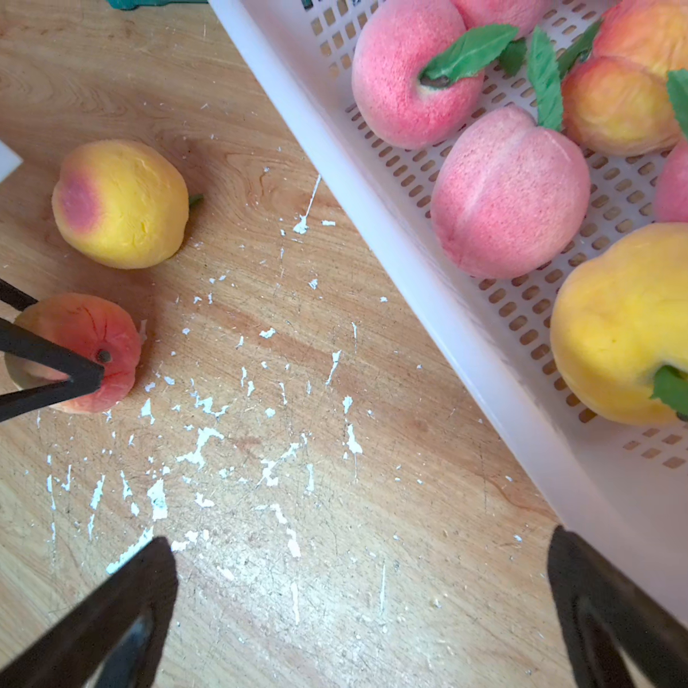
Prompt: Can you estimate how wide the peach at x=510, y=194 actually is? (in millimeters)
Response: 69 mm

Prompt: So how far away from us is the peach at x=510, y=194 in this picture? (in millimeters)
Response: 172 mm

